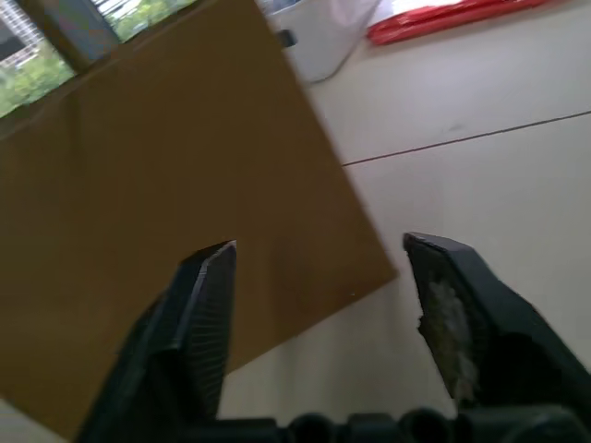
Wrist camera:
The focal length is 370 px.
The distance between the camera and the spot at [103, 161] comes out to 13 centimeters.
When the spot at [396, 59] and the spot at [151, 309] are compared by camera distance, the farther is the spot at [396, 59].
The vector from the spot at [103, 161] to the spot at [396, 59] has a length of 33 centimeters.
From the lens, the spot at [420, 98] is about 30 centimeters away.
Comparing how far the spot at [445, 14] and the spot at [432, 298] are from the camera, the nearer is the spot at [432, 298].
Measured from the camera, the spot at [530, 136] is 21 centimeters away.
